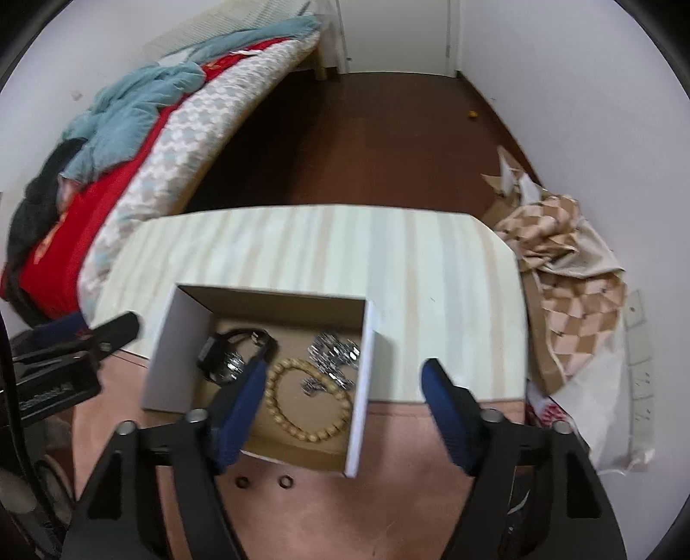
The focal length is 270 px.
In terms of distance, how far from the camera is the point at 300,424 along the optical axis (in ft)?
0.705

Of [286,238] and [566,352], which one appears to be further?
[566,352]

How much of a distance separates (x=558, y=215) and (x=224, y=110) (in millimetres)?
888

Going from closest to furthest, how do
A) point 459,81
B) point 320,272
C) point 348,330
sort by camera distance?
point 348,330 → point 320,272 → point 459,81

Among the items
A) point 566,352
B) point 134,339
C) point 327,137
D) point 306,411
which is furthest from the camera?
point 327,137

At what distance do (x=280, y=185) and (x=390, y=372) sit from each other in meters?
0.987

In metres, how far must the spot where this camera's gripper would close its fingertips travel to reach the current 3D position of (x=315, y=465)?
0.081

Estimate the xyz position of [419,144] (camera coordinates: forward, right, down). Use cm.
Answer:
(106.0, 35.4, -69.3)

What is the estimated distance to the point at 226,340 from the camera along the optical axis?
0.793ft

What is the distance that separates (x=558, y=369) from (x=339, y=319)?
522mm

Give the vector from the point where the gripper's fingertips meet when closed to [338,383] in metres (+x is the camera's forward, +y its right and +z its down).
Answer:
(0.092, -0.005, 0.042)

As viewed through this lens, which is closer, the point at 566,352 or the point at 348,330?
the point at 348,330

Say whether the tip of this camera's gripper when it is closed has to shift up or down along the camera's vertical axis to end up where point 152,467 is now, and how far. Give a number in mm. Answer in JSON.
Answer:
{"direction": "down", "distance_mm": 22}

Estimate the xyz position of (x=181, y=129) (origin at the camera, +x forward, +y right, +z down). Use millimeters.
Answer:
(486, -409, -417)

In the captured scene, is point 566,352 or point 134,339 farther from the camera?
point 566,352

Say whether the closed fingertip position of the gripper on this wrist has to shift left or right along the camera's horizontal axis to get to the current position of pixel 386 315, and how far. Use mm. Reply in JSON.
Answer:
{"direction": "right", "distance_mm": 40}

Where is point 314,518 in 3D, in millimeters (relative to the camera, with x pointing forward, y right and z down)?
(174, -26, 203)

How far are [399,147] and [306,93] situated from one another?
0.985 m

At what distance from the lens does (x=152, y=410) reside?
6.70 inches

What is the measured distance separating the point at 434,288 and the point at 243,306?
0.607ft

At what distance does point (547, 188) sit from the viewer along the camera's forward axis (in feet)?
2.478

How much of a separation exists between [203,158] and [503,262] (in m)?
0.631

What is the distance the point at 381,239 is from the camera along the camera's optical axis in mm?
289

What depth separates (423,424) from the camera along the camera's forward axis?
8.03 inches

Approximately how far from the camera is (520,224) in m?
0.500

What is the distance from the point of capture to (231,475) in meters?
0.197

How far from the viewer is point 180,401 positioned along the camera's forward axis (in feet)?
0.697
